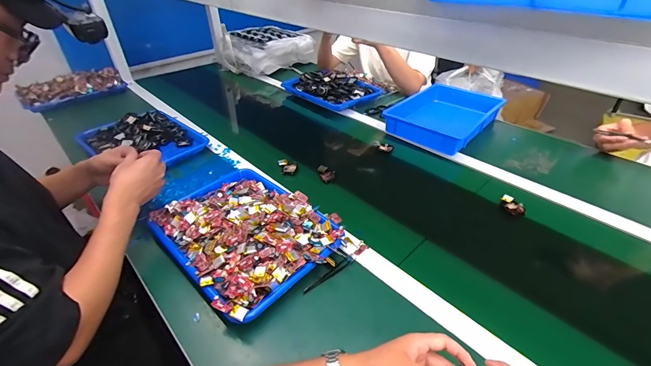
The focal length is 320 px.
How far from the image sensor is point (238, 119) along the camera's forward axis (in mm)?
1709

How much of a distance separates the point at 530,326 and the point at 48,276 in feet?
2.266

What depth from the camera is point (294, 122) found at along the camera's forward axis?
5.722 feet

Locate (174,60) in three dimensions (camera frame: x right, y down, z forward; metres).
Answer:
(-0.842, -0.687, 1.787)

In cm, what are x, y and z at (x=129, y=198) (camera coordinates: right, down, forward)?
(-32.7, 2.5, 53.3)

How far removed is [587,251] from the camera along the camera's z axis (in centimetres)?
104.0

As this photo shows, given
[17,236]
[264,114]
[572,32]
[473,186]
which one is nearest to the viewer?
[572,32]

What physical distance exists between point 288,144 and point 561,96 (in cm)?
189.1

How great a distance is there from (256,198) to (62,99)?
0.955 meters

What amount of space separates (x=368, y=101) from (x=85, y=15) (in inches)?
31.58

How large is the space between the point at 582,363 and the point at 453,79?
137.8 centimetres

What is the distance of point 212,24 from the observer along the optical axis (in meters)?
1.352

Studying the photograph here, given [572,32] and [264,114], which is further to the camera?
[264,114]

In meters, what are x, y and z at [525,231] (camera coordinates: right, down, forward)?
(0.718, 0.173, 1.149)

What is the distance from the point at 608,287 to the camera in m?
1.011

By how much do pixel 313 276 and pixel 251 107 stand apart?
4.246ft

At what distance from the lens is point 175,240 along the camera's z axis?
0.604 metres

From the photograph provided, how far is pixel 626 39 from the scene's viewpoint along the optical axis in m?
0.249

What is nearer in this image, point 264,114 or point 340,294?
point 340,294

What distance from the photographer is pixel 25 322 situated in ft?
1.244

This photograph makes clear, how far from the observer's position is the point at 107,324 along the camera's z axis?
64.3 cm

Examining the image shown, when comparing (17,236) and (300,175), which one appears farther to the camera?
(300,175)

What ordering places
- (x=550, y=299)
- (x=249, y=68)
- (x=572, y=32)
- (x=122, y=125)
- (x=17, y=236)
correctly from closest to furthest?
(x=572, y=32), (x=17, y=236), (x=122, y=125), (x=550, y=299), (x=249, y=68)
